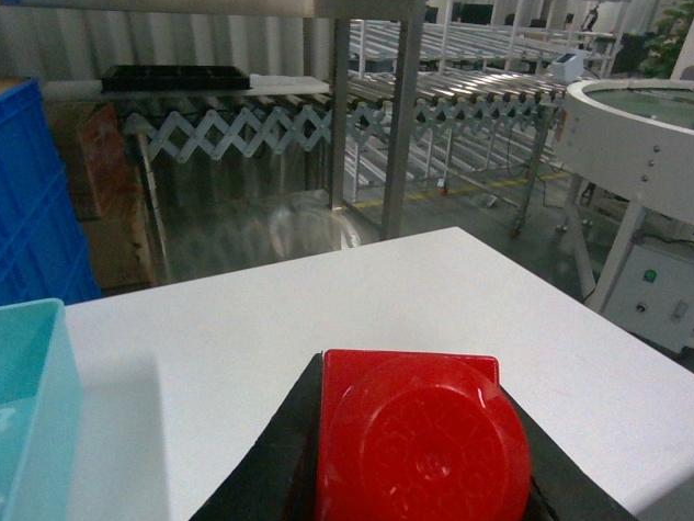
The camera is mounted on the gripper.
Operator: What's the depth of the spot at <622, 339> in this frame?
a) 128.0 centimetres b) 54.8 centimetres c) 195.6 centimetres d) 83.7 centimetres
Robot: b) 54.8 centimetres
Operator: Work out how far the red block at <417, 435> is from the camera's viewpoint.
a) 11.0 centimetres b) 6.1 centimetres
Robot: b) 6.1 centimetres
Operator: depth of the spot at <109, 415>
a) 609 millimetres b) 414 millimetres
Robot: b) 414 millimetres
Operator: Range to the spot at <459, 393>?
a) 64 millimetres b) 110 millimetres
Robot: a) 64 millimetres
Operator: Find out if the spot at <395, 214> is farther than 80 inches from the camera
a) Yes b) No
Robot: b) No
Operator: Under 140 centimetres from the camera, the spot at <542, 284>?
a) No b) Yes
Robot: b) Yes
